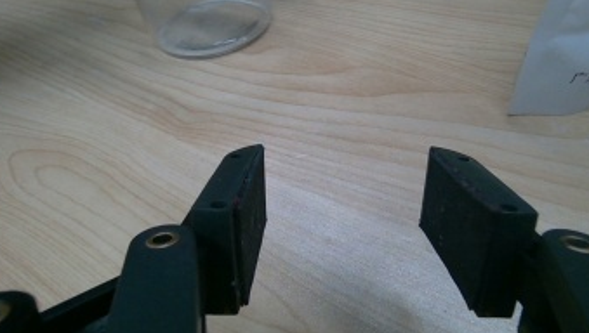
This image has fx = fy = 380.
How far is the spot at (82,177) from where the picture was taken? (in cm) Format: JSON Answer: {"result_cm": 17.8}
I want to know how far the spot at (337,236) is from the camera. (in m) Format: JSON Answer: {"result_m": 0.141}
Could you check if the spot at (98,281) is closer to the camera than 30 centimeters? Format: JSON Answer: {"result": true}
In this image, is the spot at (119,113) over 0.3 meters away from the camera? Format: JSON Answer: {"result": false}
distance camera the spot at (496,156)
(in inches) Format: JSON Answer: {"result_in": 6.1}
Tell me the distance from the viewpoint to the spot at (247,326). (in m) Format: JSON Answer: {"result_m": 0.125}
